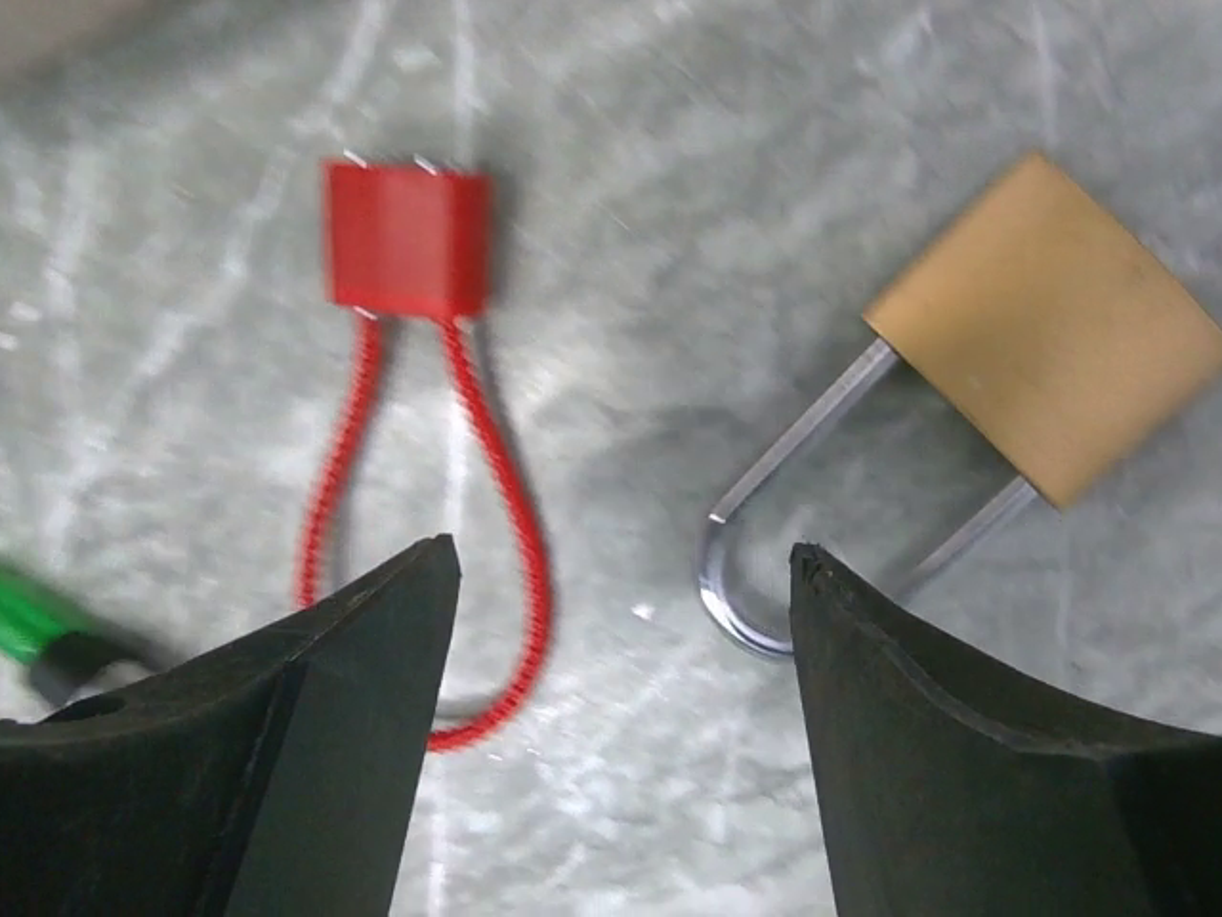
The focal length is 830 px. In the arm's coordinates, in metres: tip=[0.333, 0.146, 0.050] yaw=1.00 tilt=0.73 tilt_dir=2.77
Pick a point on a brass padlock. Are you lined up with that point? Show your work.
Brass padlock: pixel (1035, 316)
Where the gripper would land if lowered straight down: (660, 504)
Error right in the image ≈ 0.076 m
Error up in the image ≈ 0.043 m
Image right, in the arm's axes = (cos(yaw), sin(yaw)) = (cos(1.00), sin(1.00)) = (0.540, 0.841)
Image up, in the arm's axes = (-sin(yaw), cos(yaw)) = (-0.841, 0.540)
Move = error right × image right + error up × image up = 0.076 × (0.540, 0.841) + 0.043 × (-0.841, 0.540) = (0.005, 0.087) m
New position = tip + move = (0.333, 0.146) + (0.005, 0.087) = (0.338, 0.233) m
Distance to move = √(0.005² + 0.087²) = 0.087 m
Lined up (within 0.02 m)? 0.087 ≥ 0.02, so no
